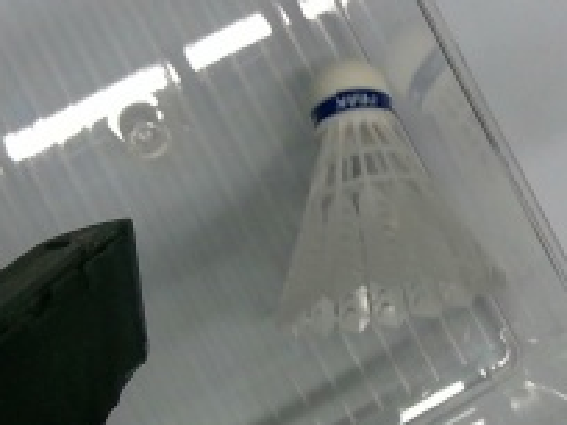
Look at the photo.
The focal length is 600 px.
1. Does the white shuttlecock at pixel (379, 223) lie beyond 0.089 metres of the camera?
yes
2. What's the depth to the spot at (337, 354)? (in metres) Answer in a sentence.
Along the camera's viewing axis, the spot at (337, 354) is 0.198 metres out.
3. How far is the spot at (259, 245) from me, looking through this camera? (in metres) Answer in a sentence.
From the lens, the spot at (259, 245) is about 0.201 metres away.
4. Checking: how far is the spot at (346, 204) from my camera right now? (in metres) Answer in a sentence.
The spot at (346, 204) sits 0.197 metres from the camera.
